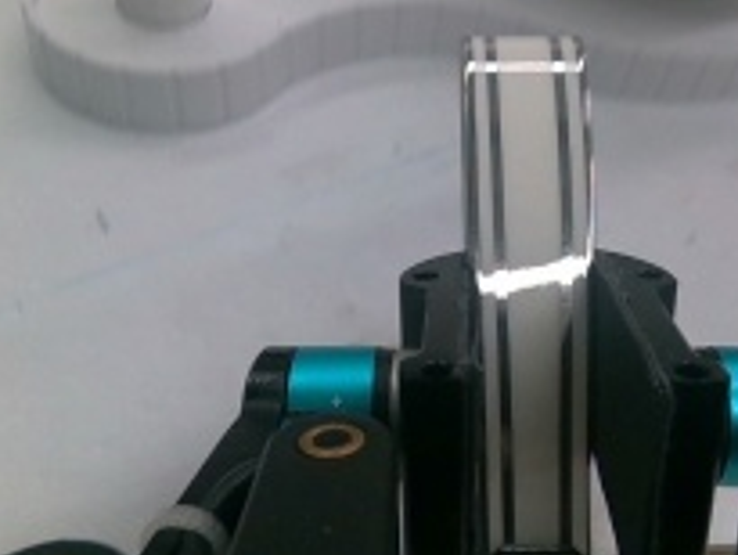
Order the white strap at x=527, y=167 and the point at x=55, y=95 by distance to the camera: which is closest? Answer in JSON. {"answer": "white strap at x=527, y=167"}
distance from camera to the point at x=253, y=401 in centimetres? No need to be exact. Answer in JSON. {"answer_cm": 9}
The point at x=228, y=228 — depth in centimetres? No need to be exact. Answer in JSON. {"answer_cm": 16}
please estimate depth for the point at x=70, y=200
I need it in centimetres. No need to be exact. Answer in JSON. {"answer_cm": 17}
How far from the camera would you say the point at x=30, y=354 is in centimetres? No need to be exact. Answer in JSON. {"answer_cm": 14}
